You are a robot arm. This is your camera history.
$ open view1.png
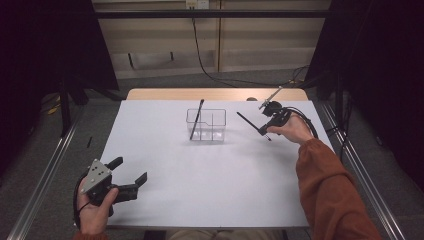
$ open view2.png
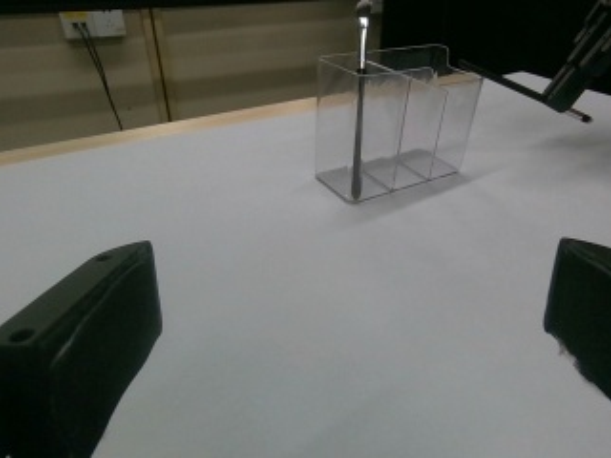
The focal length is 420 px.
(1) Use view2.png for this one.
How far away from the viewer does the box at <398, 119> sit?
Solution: Approximately 305 mm.
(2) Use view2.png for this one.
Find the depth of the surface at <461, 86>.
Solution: Approximately 321 mm.
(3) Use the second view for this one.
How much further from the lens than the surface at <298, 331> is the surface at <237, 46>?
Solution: Approximately 1291 mm.
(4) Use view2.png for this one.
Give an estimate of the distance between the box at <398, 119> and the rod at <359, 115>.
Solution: Approximately 36 mm.
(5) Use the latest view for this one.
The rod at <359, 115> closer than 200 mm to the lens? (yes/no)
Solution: No.
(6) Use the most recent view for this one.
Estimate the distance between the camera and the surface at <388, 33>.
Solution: Approximately 1406 mm.
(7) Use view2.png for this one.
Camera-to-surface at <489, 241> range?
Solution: Approximately 292 mm.
